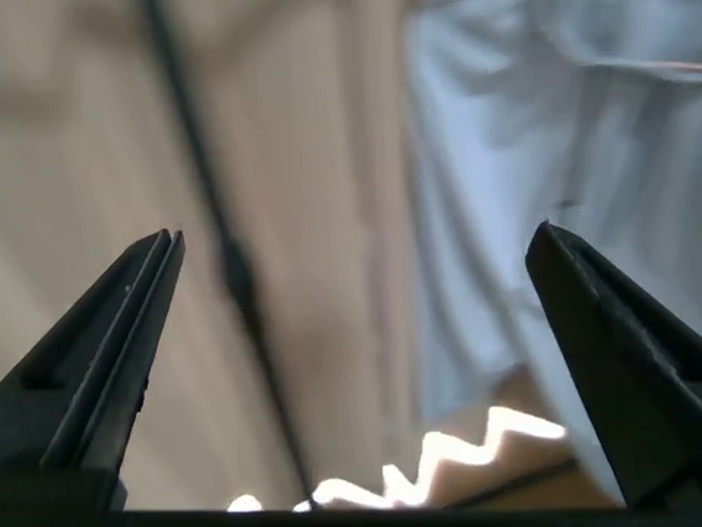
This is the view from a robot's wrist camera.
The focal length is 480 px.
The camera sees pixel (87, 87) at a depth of 16 inches.
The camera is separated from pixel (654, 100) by 15 inches.
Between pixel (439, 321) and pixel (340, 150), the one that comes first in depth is pixel (340, 150).
